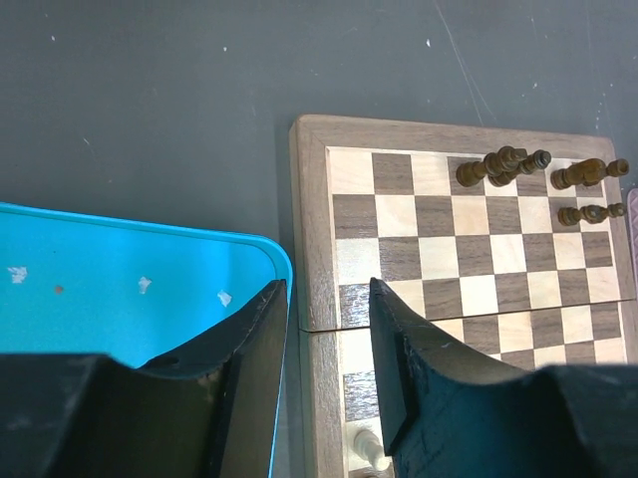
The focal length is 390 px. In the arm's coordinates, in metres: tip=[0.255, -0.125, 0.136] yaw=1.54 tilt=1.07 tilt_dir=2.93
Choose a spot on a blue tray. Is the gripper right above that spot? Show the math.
Blue tray: pixel (78, 294)
Spot straight below the gripper: (272, 296)
Error right in the image ~ -0.116 m
Error up in the image ~ -0.001 m
Image right, in the arm's axes = (cos(yaw), sin(yaw)) = (cos(1.54), sin(1.54)) = (0.031, 1.000)
Image up, in the arm's axes = (-sin(yaw), cos(yaw)) = (-1.000, 0.031)
Move = error right * image right + error up * image up = -0.116 * (0.031, 1.000) + (-0.001) * (-1.000, 0.031) = (-0.003, -0.116) m
Target = tip + move = (0.255, -0.125) + (-0.003, -0.116) = (0.252, -0.241) m
Length of the move = sqrt((-0.003)**2 + (-0.116)**2) = 0.116 m
Lined up (within 0.02 m)? 0.116 >= 0.02, so no
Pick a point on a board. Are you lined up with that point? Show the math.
Board: pixel (534, 291)
Spot straight below the gripper: (272, 296)
Error right in the image ~ 0.198 m
Error up in the image ~ 0.004 m
Image right, in the arm's axes = (cos(yaw), sin(yaw)) = (cos(1.54), sin(1.54)) = (0.031, 1.000)
Image up, in the arm's axes = (-sin(yaw), cos(yaw)) = (-1.000, 0.031)
Move = error right * image right + error up * image up = 0.198 * (0.031, 1.000) + 0.004 * (-1.000, 0.031) = (0.002, 0.198) m
Target = tip + move = (0.255, -0.125) + (0.002, 0.198) = (0.257, 0.073) m
Length of the move = sqrt(0.002**2 + 0.198**2) = 0.198 m
Lined up (within 0.02 m)? 0.198 >= 0.02, so no
